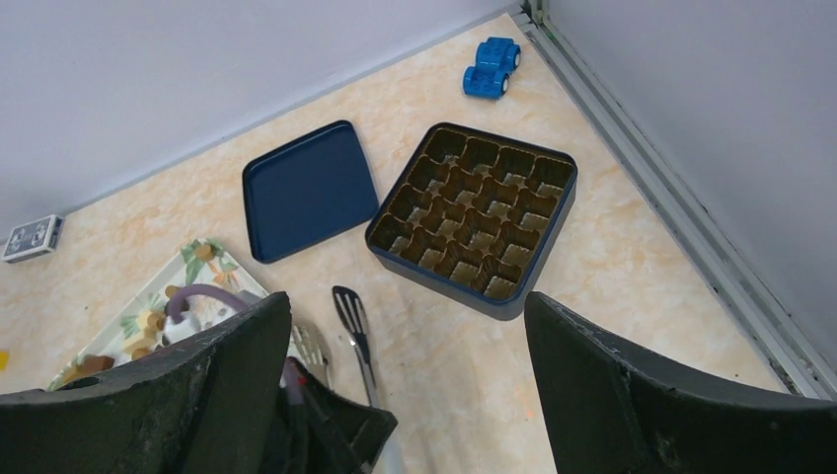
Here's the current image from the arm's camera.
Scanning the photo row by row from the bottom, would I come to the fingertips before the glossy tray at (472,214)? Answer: Yes
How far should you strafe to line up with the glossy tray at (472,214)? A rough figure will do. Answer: Right: 0.06 metres
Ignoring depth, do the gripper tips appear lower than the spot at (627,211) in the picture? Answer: Yes
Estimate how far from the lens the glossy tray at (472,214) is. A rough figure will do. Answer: ~0.47 metres
